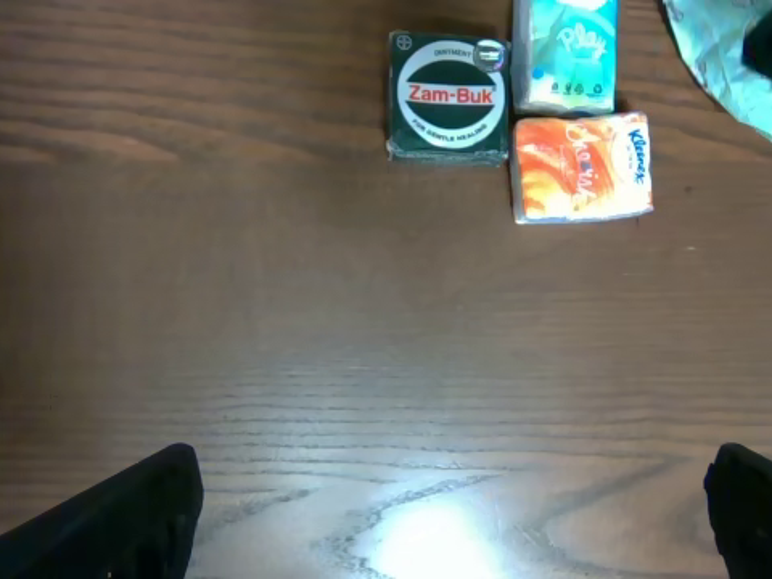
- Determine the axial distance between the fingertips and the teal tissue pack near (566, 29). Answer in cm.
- 22.9 centimetres
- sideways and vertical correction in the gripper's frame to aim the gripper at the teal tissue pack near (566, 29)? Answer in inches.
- 2.3 inches right; 3.0 inches up
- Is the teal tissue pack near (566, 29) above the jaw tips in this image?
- yes
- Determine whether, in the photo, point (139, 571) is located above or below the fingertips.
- below
